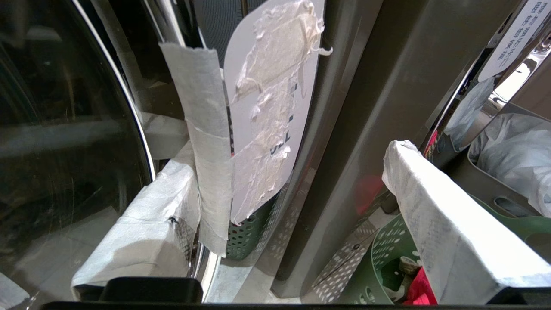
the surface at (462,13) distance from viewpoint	7.1 in.
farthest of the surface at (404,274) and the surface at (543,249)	The surface at (404,274).
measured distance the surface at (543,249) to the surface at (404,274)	8.4 in.
